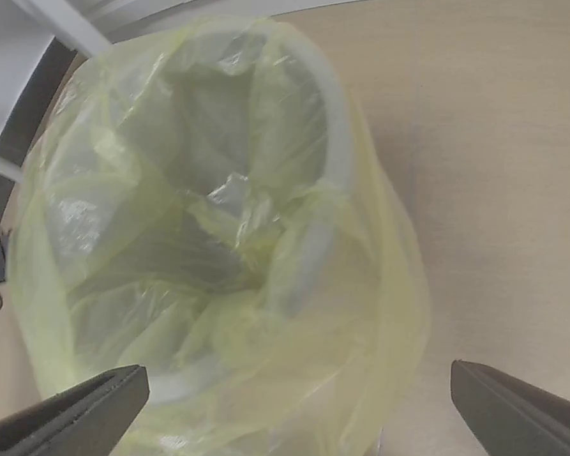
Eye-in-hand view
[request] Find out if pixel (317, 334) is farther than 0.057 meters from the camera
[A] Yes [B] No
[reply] A
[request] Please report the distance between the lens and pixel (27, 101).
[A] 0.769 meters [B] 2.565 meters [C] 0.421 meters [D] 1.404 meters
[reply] A
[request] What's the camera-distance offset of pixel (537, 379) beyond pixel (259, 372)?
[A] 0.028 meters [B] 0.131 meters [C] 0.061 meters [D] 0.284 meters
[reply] B
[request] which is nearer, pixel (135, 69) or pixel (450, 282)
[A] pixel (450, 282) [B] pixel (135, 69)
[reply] B
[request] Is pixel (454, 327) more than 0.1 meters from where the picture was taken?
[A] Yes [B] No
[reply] A
